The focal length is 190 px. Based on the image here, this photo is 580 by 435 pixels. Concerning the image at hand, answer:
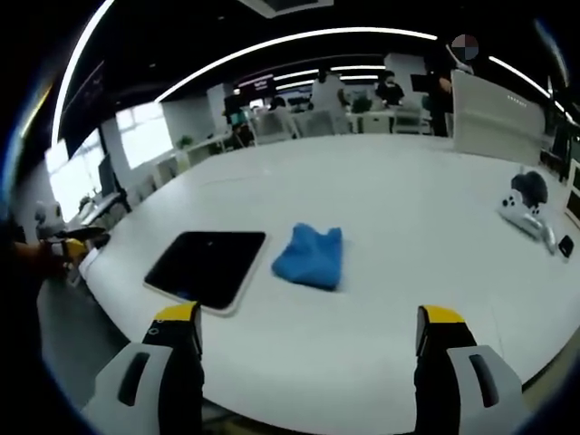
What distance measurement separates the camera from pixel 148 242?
1.267 ft

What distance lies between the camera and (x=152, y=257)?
32.5 cm

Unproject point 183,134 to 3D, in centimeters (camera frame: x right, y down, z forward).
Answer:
(-354.4, -265.2, 457.5)

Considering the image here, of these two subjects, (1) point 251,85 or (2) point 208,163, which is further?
(1) point 251,85

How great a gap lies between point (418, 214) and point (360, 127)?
2.732 metres

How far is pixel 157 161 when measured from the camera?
3.957 meters

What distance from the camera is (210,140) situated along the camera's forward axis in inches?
146.36

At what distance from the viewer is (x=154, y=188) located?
3977mm

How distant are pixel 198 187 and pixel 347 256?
66.0 cm

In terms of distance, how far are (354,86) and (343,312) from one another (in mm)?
5636

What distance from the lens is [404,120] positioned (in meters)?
2.415

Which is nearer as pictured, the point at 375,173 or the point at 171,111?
the point at 375,173

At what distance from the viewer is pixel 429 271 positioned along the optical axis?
202 millimetres

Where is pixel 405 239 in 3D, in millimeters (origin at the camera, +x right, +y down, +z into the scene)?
(159, 27, 258)

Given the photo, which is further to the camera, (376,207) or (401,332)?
(376,207)

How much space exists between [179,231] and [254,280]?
28.2cm

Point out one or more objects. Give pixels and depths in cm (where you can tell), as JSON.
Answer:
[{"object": "mirror", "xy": [207, 265]}, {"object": "cleaning cloth", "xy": [309, 256], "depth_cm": 24.6}, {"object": "white tabletop", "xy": [408, 227], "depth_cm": 28.1}]

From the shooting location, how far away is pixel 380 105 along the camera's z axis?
3013 mm
